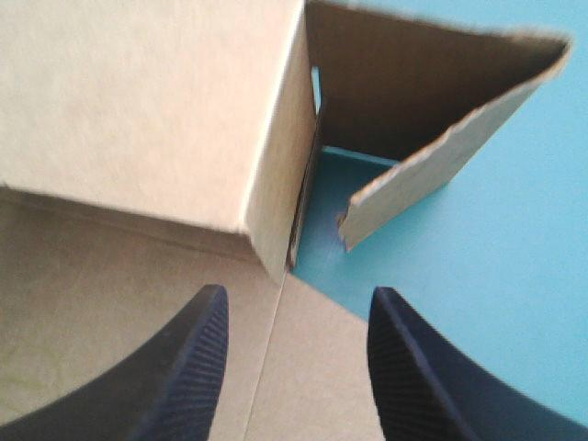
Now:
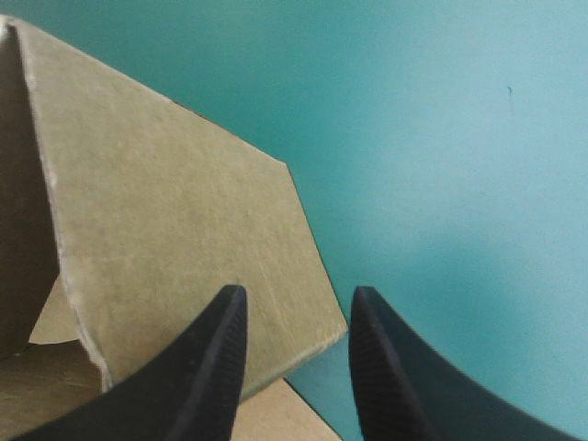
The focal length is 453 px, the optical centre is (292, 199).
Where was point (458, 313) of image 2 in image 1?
[397, 238]
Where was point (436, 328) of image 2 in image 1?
[383, 249]
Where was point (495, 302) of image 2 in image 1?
[420, 228]
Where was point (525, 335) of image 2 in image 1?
[441, 247]
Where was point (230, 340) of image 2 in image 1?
on the gripper
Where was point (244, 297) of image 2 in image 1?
on the gripper
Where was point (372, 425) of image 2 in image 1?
on the gripper
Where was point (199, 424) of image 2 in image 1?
on the gripper
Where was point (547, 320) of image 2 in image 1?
[453, 236]
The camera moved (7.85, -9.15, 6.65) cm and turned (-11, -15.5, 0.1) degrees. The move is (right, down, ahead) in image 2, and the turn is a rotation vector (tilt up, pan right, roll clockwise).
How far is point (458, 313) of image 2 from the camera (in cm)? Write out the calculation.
Same point in image 1: (397, 238)
Lens distortion: small
Corrected for the turn = (397, 238) rotated by (11, 15.5, -0.1) degrees = (539, 149)
Disparity in y = 149 - 313 = -164 px
Pixels from centre = 149 - 199 = -50 px
Depth = (focal length · move down - pixels from centre · move ahead) / disparity = (453 · (-9.15) - (-50) · 6.65) / (-164) = (-4144.95 - (-332.5)) / (-164) = -3812.45 / (-164) = 23.2 cm
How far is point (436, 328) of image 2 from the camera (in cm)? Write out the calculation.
Same point in image 1: (383, 249)
Lens distortion: small
Corrected for the turn = (383, 249) rotated by (11, 15.5, -0.1) degrees = (521, 162)
Disparity in y = 162 - 328 = -166 px
Pixels from centre = 162 - 199 = -37 px
Depth = (focal length · move down - pixels from centre · move ahead) / disparity = (453 · (-9.15) - (-37) · 6.65) / (-166) = (-4144.95 - (-246.05)) / (-166) = -3898.9 / (-166) = 23.5 cm
